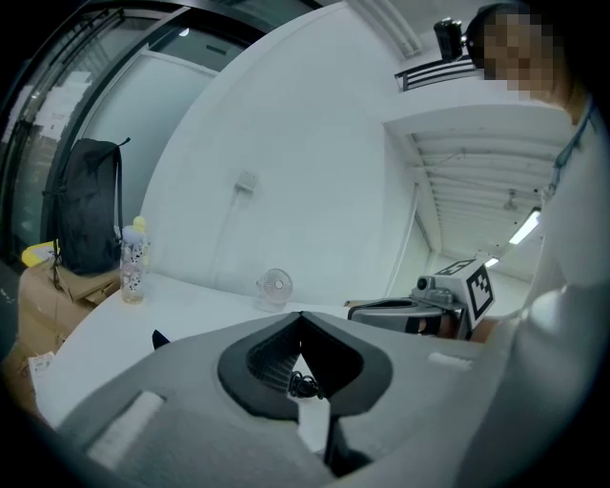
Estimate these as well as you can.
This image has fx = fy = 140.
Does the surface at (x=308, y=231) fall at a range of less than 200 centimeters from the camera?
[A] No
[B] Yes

[B] Yes

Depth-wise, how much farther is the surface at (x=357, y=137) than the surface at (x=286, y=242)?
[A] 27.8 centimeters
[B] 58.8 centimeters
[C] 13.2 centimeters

[C] 13.2 centimeters

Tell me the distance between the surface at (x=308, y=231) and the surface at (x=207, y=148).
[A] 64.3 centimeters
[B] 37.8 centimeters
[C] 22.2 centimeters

[A] 64.3 centimeters

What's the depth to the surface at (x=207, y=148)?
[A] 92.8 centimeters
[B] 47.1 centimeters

[B] 47.1 centimeters

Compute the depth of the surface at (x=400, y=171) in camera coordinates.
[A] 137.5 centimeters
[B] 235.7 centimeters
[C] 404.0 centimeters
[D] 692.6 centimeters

[A] 137.5 centimeters

